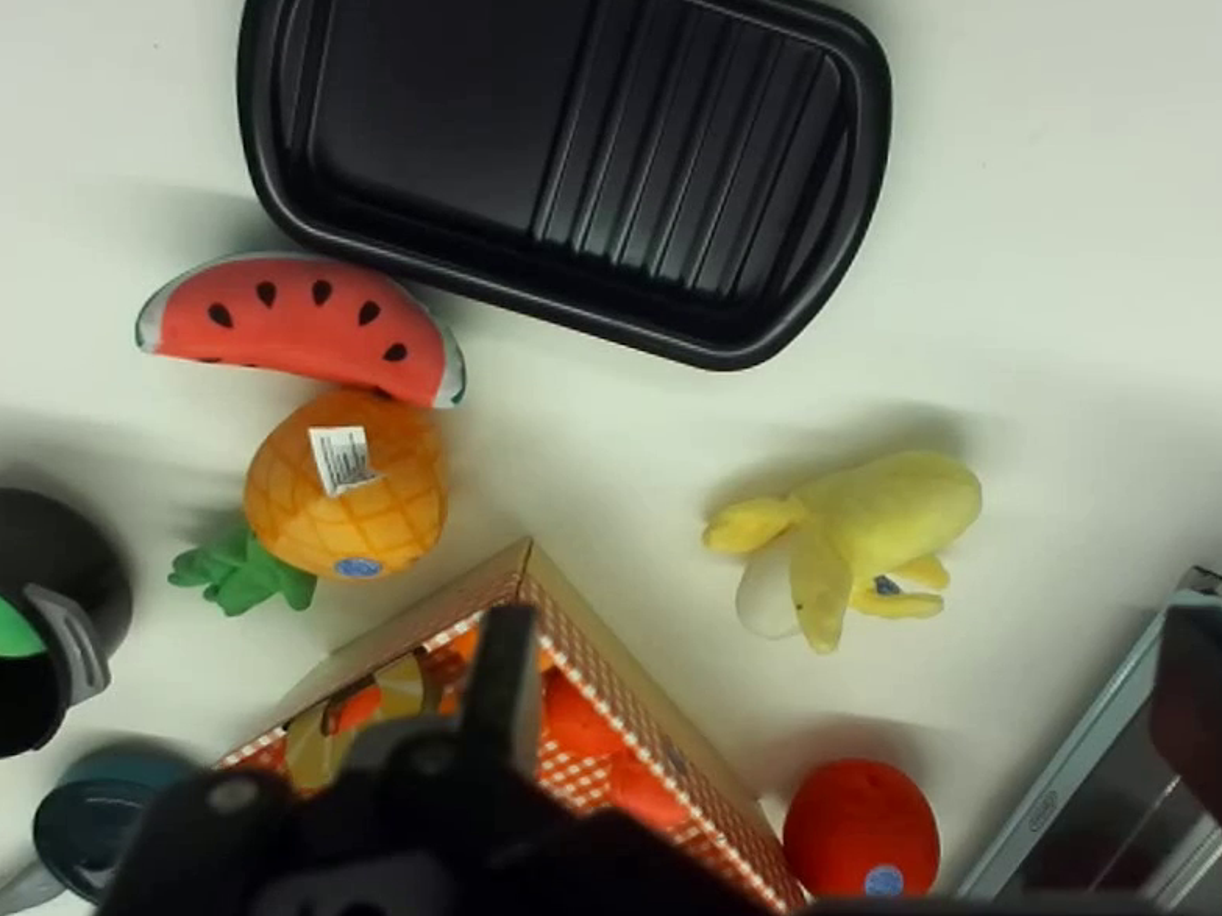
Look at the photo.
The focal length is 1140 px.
(1) Tell me the distance from the camera to the crescent-shaped red plush watermelon at (305, 322). I need it in cm. Format: JSON
Solution: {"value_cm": 47.8}
(2) Quick check: width of the crescent-shaped red plush watermelon at (305, 322) (cm)? Format: JSON
Solution: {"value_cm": 5.0}
(3) The half-peeled plush banana at (885, 515) is how far from the plump orange plush stuffed pineapple at (347, 520) (cm)? Format: JSON
Solution: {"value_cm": 23.4}
(4) Could you tell me how long the crescent-shaped red plush watermelon at (305, 322) is in the real world (cm)? Format: JSON
Solution: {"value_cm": 12.3}
